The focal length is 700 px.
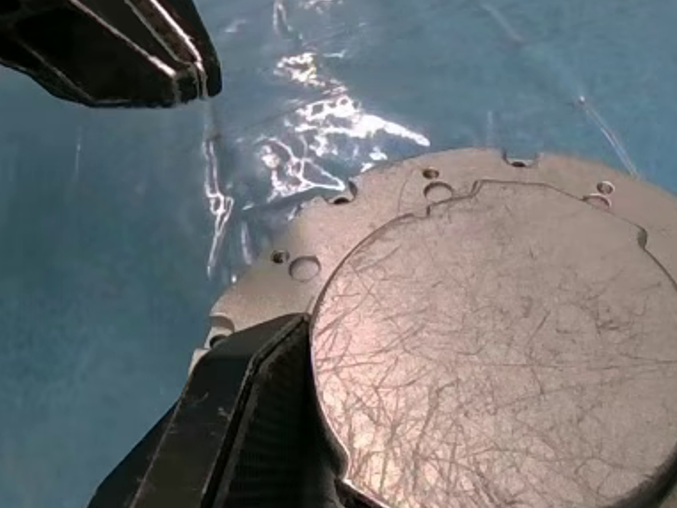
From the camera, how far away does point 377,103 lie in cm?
21.9

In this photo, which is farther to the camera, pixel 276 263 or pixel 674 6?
pixel 674 6

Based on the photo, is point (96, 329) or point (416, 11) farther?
point (416, 11)

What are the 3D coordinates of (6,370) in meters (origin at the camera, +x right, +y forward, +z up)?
(-0.080, 0.181, -0.028)

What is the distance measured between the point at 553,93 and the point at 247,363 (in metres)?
0.155

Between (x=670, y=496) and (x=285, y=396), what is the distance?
0.048m

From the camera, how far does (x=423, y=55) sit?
0.755 feet

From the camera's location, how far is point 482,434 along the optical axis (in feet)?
0.276

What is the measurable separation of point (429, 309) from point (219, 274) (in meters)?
0.098

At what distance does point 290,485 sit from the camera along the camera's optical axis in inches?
3.37

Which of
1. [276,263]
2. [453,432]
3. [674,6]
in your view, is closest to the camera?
[453,432]

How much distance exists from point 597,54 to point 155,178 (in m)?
0.139

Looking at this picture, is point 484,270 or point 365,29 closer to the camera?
point 484,270

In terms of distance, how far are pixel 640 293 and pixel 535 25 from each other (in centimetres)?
15.8

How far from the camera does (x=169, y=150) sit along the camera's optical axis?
0.222 metres

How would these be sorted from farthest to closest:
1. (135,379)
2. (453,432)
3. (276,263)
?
1. (135,379)
2. (276,263)
3. (453,432)

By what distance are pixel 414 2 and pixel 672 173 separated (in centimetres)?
11.8

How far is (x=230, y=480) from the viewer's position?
67mm

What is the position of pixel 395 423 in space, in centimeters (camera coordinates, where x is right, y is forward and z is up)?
(0.7, 8.7, -2.1)

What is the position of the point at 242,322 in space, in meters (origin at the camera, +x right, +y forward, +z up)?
(-0.014, 0.107, -0.010)

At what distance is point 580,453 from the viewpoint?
0.081 m

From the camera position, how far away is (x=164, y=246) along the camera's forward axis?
196 mm

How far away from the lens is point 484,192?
0.108 m
